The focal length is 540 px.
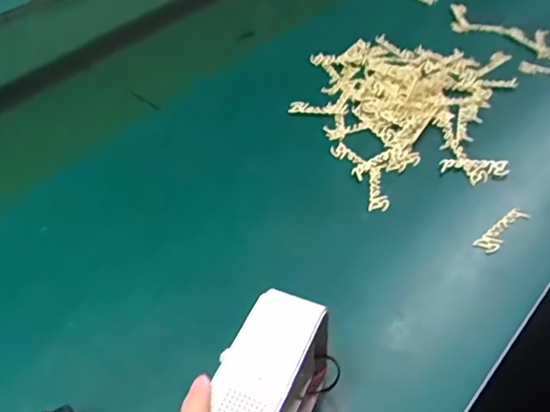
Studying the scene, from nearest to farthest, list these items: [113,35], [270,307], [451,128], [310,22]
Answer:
[270,307], [451,128], [113,35], [310,22]

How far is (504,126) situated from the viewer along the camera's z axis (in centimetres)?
58.7

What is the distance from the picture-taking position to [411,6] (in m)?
0.840

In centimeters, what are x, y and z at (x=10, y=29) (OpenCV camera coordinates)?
(-41.8, -27.8, 84.4)

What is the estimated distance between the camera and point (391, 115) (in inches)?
23.40

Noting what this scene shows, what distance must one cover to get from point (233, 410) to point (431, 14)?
73.2cm

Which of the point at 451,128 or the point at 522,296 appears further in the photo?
the point at 451,128

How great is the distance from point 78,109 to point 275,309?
41.8 centimetres

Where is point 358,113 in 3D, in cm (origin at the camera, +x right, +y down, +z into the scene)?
(9.3, -10.3, 60.2)

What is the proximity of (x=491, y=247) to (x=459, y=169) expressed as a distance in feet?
0.325

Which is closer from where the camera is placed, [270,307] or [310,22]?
[270,307]

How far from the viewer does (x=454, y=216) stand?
508mm

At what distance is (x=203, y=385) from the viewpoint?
0.950ft

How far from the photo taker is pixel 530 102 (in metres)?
0.629

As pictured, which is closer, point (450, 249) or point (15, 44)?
point (450, 249)

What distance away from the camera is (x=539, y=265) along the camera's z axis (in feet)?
1.543

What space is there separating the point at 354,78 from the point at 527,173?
226 millimetres

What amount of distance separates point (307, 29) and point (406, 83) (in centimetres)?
40.1

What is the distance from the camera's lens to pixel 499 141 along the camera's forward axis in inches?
22.27

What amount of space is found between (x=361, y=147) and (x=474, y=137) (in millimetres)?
120

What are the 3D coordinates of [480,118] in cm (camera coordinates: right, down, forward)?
(22.5, -9.6, 59.5)

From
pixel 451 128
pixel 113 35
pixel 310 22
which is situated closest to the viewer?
pixel 451 128
